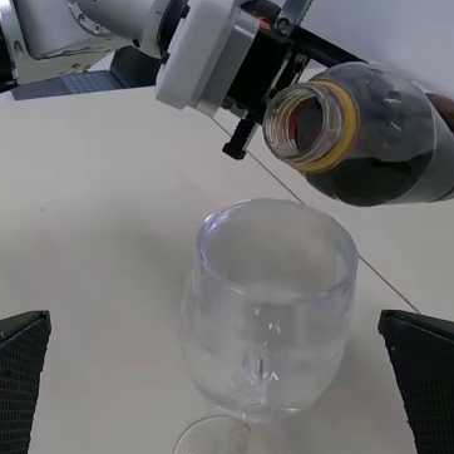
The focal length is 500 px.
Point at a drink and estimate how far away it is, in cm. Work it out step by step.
Pixel: (395, 153)
Edge pixels: (343, 202), (404, 79)
Apparent size = √((404 - 343)² + (202 - 79)²) = 137 px
Physical size ≈ 5.1 cm
Distance from the camera = focal length × physical size / apparent size = 500 × 5.1 / 137 = 18.6 cm
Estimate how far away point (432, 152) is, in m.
0.188
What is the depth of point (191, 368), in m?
0.213
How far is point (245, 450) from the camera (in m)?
0.295
